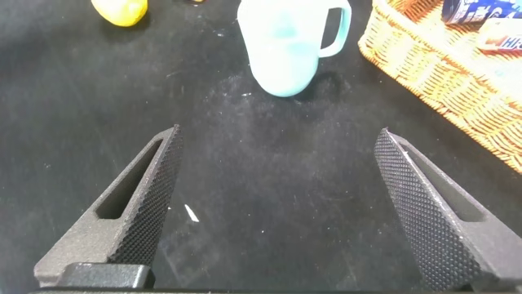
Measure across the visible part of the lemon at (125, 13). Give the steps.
Real size ~ 5.8 cm
Opposite edges: (99, 13), (144, 13)
Size in the image = 144 - 99 = 45 px
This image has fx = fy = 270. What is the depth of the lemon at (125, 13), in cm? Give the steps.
Depth = focal length * real size / size in the image = 270 * 5.8 / 45 = 34.8 cm
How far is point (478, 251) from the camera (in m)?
0.066
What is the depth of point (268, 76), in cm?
27.5
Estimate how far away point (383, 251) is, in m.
0.237
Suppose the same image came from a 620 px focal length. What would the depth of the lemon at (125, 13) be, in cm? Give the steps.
Depth = focal length * real size / size in the image = 620 * 5.8 / 45 = 79.9 cm
